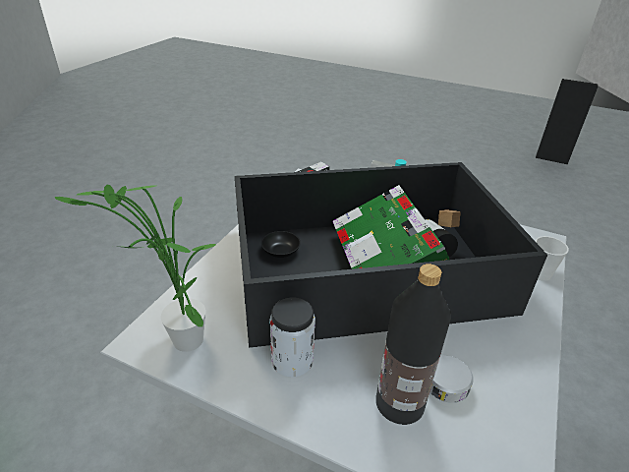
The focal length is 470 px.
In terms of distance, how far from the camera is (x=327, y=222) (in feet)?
4.159

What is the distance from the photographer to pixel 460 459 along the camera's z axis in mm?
760

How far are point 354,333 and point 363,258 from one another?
0.567 ft

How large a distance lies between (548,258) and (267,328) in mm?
665

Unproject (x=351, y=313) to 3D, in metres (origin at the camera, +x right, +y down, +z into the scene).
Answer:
(0.073, 0.153, 0.927)

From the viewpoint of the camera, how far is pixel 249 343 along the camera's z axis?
92.6cm

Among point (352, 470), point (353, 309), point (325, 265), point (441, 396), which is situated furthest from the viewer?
point (325, 265)

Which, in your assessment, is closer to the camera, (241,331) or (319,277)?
(319,277)

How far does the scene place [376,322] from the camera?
0.956 meters

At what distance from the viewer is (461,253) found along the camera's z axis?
119.9cm

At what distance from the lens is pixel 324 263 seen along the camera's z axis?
1.150 meters

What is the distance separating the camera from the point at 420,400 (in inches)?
30.43

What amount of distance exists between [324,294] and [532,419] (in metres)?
0.426

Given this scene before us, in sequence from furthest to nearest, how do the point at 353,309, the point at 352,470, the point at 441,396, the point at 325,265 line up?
1. the point at 325,265
2. the point at 353,309
3. the point at 441,396
4. the point at 352,470

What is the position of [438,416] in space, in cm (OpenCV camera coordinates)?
(21.9, 31.8, 82.2)

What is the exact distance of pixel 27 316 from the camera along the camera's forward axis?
7.299 feet

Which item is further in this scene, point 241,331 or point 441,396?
point 241,331

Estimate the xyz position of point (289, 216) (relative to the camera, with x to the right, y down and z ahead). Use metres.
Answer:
(-0.066, -0.050, 1.234)

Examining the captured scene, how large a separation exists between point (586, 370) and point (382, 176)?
153.2cm

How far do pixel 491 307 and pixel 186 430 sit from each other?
1310 mm

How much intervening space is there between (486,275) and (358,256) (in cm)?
27.5

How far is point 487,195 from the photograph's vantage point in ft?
3.645

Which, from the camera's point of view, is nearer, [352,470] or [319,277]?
[352,470]
